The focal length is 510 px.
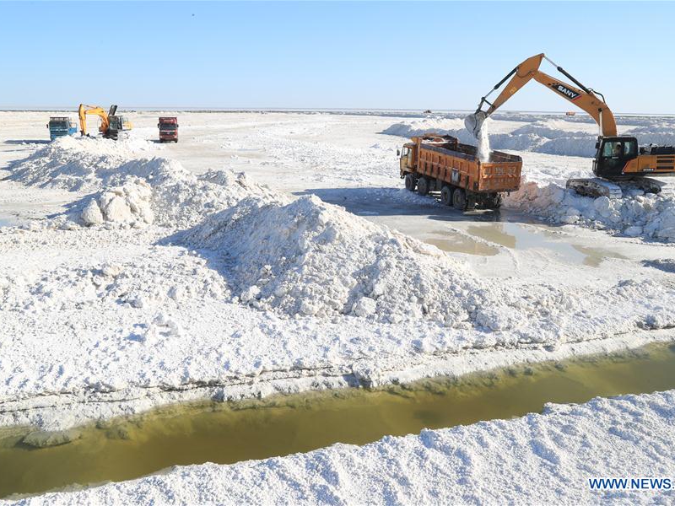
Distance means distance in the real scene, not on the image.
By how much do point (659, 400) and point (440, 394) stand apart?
2.64 meters

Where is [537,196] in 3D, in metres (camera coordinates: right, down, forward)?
(6.62, -1.89, 17.02)

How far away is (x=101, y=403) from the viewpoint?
6289 millimetres

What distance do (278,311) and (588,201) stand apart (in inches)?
465

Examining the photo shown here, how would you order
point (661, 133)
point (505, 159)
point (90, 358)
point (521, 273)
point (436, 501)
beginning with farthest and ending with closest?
point (661, 133) > point (505, 159) > point (521, 273) > point (90, 358) > point (436, 501)

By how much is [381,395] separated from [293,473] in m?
2.05

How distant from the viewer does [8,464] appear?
5.42 meters

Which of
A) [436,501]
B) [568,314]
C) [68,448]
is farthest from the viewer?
[568,314]

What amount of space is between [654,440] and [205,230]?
29.6 ft

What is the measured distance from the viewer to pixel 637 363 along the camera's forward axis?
7647 mm

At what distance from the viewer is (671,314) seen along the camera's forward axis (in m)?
8.81

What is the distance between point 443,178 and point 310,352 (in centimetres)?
1153

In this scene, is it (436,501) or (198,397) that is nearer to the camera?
(436,501)

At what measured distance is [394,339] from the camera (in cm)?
769

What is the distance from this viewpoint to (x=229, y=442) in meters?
5.79

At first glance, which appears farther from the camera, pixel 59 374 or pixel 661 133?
pixel 661 133

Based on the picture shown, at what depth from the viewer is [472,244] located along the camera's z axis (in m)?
12.9

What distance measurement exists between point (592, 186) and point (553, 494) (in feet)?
44.9

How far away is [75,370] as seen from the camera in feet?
22.1

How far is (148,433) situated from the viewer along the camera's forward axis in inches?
232

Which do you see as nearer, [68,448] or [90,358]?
[68,448]

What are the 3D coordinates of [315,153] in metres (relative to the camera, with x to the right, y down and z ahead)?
(-1.34, -6.24, 32.10)

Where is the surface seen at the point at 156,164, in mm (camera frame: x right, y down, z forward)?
(-5557, -2734, 15825)
